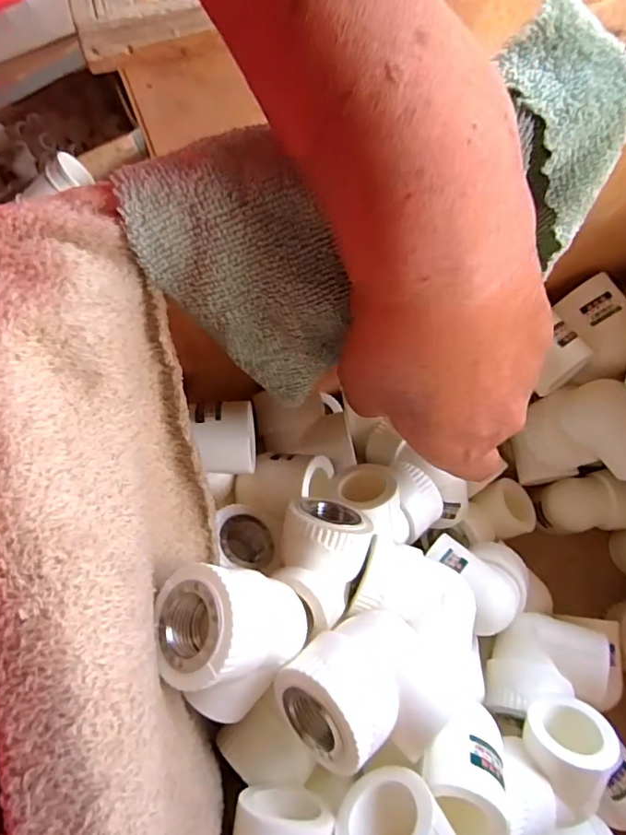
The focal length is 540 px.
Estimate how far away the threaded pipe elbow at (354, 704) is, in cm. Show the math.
Endpoints: (317, 761), (436, 649)
True size ≈ 6.0 cm
Size in pixels = sqrt((436 - 317)^2 + (761 - 649)^2) = 163 px
Depth = focal length * true size / size in pixels = 540 * 6.0 / 163 = 19.9 cm
